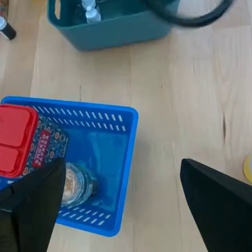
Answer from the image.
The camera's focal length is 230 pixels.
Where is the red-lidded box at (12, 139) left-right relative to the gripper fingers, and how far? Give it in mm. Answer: It's 90 millimetres to the left.
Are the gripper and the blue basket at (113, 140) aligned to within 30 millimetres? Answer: nope
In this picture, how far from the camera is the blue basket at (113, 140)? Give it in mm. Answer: Somewhere near 264 millimetres.
